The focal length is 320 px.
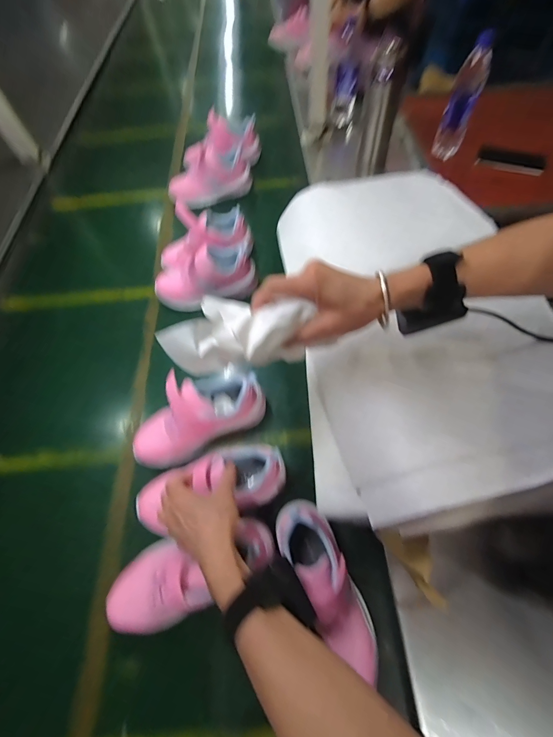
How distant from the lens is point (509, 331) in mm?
389

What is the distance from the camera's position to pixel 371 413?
0.374 meters

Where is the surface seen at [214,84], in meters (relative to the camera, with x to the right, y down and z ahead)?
(-0.298, -1.366, 1.497)

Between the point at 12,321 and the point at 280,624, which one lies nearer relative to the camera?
the point at 280,624

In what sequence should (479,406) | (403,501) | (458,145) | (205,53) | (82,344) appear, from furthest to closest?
1. (205,53)
2. (458,145)
3. (82,344)
4. (479,406)
5. (403,501)

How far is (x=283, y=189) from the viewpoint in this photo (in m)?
0.867

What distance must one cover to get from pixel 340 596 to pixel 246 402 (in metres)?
0.277

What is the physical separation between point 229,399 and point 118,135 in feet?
3.372

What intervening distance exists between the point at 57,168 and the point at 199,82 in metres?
0.939

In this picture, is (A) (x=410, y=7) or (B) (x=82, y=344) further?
(A) (x=410, y=7)

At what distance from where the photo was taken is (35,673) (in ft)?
1.633

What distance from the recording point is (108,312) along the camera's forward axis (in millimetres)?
733

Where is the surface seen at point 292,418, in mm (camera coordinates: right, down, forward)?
(29, 90, 586)

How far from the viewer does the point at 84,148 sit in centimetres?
98.9

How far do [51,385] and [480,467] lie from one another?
0.744 metres

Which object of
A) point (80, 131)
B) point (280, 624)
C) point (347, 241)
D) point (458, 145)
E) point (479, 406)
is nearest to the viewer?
point (280, 624)

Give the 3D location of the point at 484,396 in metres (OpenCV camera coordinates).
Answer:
(0.239, 0.031, 0.366)

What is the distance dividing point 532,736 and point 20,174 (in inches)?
59.14

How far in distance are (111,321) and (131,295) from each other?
0.078m

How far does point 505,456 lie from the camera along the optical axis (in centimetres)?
32.7

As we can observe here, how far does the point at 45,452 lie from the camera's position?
568mm

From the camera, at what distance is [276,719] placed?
237 mm

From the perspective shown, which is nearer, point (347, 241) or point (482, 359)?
point (482, 359)
